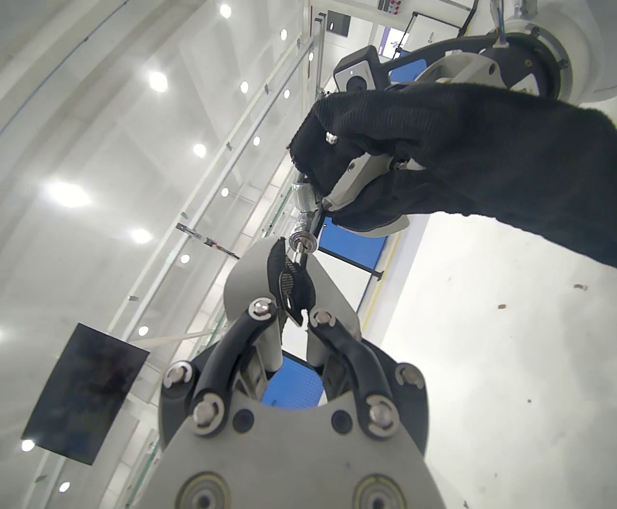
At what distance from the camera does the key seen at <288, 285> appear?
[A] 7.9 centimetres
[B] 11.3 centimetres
B
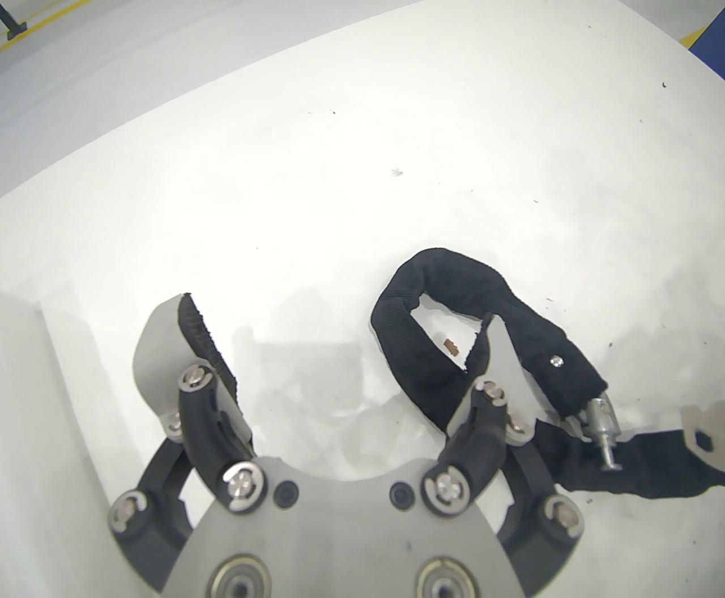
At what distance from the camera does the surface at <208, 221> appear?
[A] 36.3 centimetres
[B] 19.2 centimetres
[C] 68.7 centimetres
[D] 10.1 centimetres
B
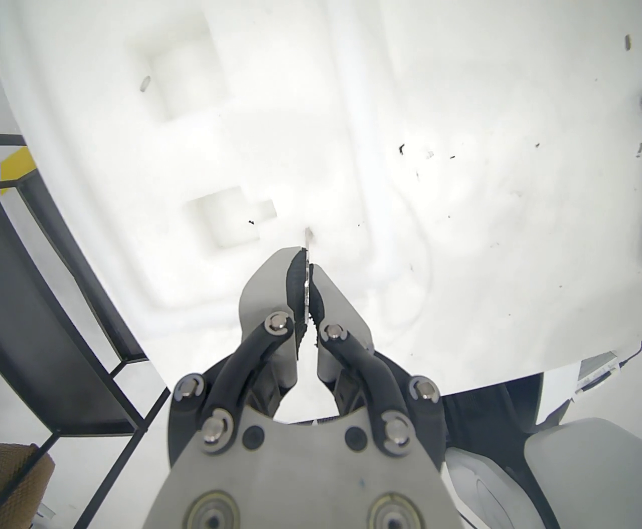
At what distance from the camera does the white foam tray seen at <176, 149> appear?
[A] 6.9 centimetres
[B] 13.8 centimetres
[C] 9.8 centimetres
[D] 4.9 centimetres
B
